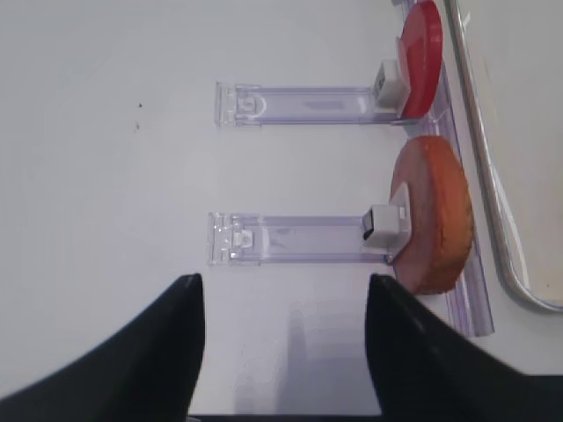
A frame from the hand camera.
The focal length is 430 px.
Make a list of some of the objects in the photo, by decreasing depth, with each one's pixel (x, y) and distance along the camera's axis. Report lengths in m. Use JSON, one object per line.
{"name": "clear plastic rail", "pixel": [236, 105], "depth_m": 0.351}
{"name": "metal tray", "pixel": [524, 241], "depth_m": 0.309}
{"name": "clear plastic rail", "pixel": [233, 238], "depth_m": 0.307}
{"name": "red round disc", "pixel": [421, 38], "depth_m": 0.289}
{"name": "clear plastic rail", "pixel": [470, 312], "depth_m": 0.282}
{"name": "orange round disc", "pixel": [436, 252], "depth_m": 0.216}

